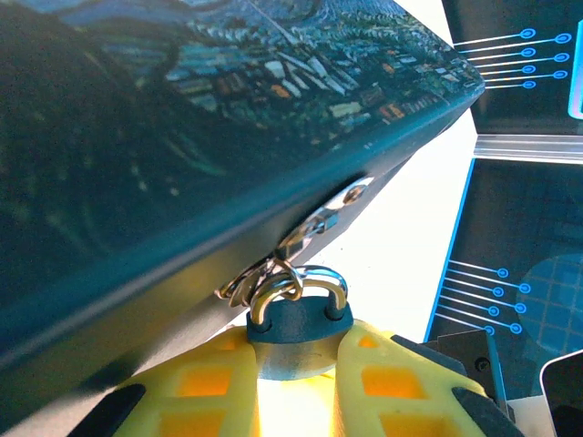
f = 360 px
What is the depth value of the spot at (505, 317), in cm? About 63.2 cm
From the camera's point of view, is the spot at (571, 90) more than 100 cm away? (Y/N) N
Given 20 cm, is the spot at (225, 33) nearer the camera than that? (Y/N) Y
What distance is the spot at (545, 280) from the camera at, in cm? About 61.8 cm
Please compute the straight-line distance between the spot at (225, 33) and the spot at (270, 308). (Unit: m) About 0.058 m
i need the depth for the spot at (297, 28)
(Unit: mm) About 76 mm
